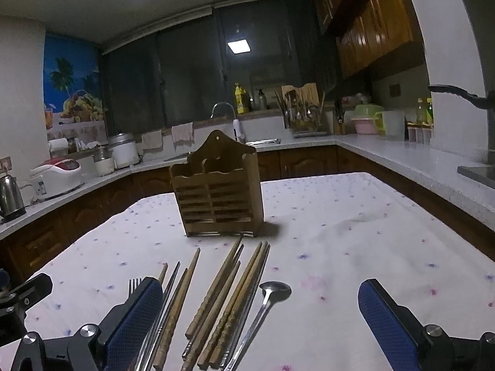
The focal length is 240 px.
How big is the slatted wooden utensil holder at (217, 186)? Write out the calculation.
Real size ≈ 18.6 cm
Opposite edges: (210, 134), (221, 233)
Size in pixels = √((221 − 210)² + (233 − 134)²) = 100 px
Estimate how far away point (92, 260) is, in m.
0.382
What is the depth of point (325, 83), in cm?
185.3
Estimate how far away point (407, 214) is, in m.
0.379
